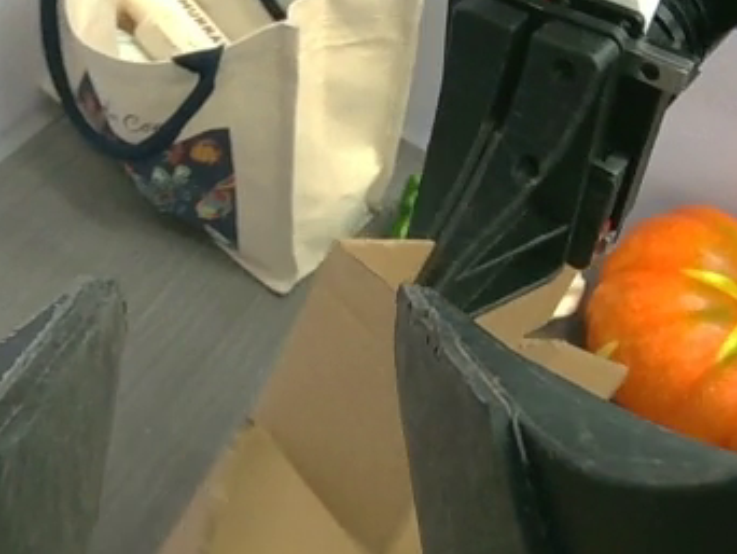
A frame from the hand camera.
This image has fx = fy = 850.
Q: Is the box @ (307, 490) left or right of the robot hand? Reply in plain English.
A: My answer: right.
